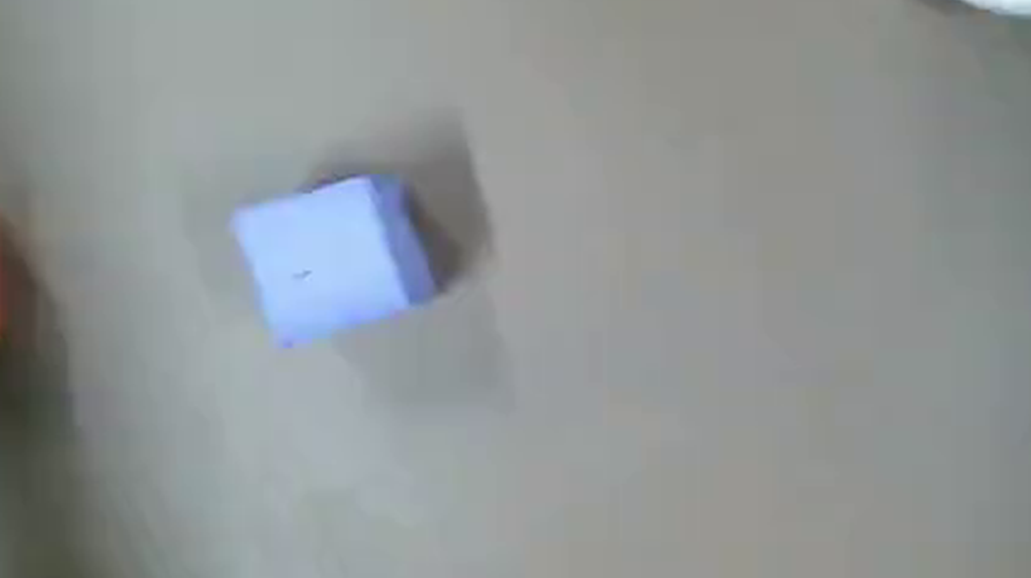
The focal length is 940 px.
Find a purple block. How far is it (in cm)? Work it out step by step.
Location: (337, 252)
Edges: (256, 280), (415, 232)
Span in pixels = √((415 − 256)² + (280 − 232)²) = 166 px
Real span ≈ 7.2 cm
Depth = focal length × real span ÷ span in pixels = 940 × 7.2 ÷ 166 = 40.8 cm
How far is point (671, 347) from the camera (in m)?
0.450
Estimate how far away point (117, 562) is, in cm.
48.1
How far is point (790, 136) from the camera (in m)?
0.428
